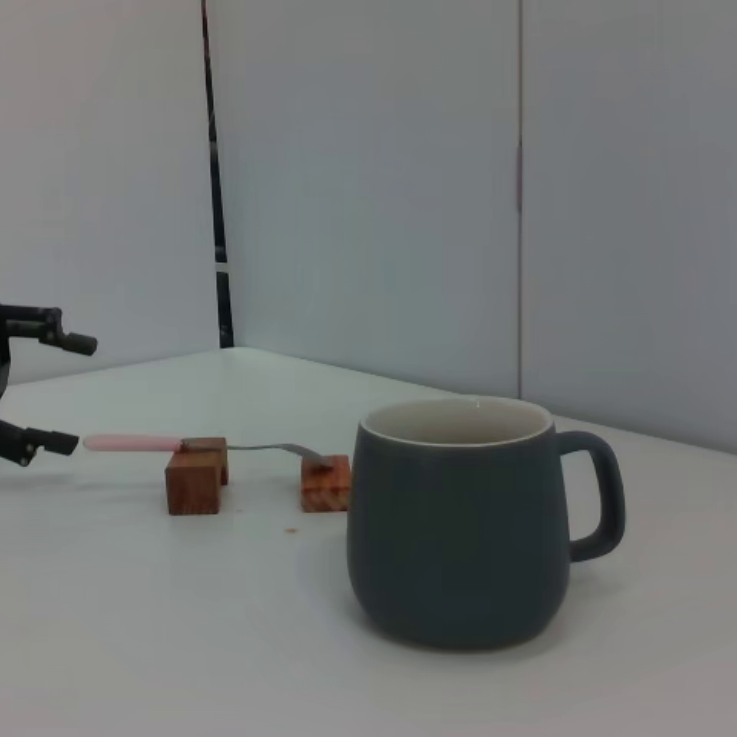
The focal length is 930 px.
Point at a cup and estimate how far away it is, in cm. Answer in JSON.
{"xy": [462, 551], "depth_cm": 36.4}
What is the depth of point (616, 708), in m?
0.34
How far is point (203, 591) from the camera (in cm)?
44.2
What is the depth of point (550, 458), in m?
0.37
